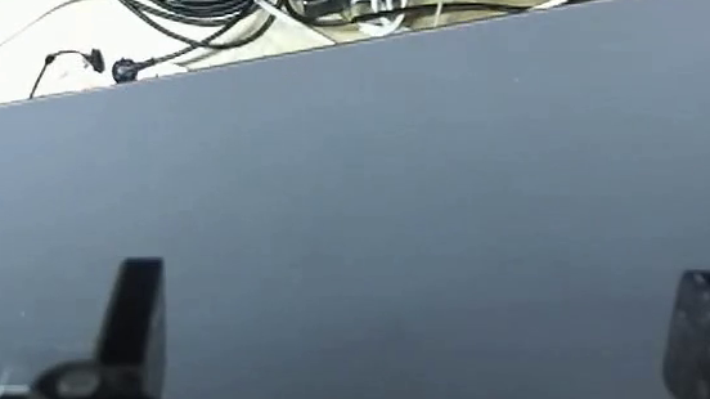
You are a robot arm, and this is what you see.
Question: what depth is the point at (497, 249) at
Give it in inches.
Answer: Relative to the camera, the point at (497, 249) sits at a depth of 18.8 inches.

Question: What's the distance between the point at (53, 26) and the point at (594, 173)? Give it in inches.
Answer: The distance separating the point at (53, 26) and the point at (594, 173) is roughly 48.1 inches.

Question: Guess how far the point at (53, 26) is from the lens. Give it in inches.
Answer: Relative to the camera, the point at (53, 26) sits at a depth of 58.9 inches.

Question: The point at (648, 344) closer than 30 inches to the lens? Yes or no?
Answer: yes

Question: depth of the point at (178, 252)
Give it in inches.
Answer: From the lens, the point at (178, 252) is about 19.3 inches away.

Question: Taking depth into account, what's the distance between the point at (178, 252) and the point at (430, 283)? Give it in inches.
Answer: distance from the point at (178, 252) to the point at (430, 283) is roughly 5.2 inches

